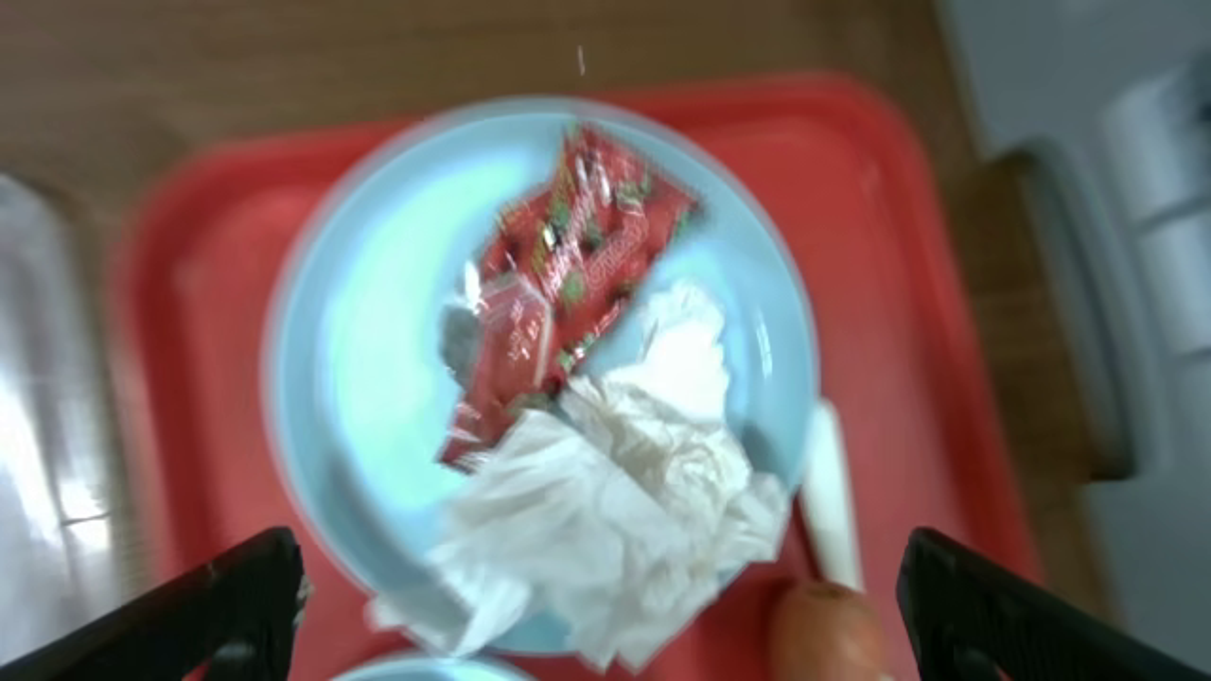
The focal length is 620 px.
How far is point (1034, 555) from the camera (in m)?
0.263
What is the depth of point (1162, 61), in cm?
21.3
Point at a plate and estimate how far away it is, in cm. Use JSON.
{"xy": [360, 384], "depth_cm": 20.9}
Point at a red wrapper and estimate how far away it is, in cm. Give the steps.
Position in the image: (581, 237)
Edges: (481, 261), (588, 345)
Span in the image = √((588 − 481)² + (345 − 261)²) = 136 px
Actual span ≈ 4.8 cm
Distance from the camera = focal length × actual span ÷ span in the image = 620 × 4.8 ÷ 136 = 21.9 cm
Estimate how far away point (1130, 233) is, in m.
0.233
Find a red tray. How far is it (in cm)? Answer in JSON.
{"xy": [814, 142], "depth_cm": 26.3}
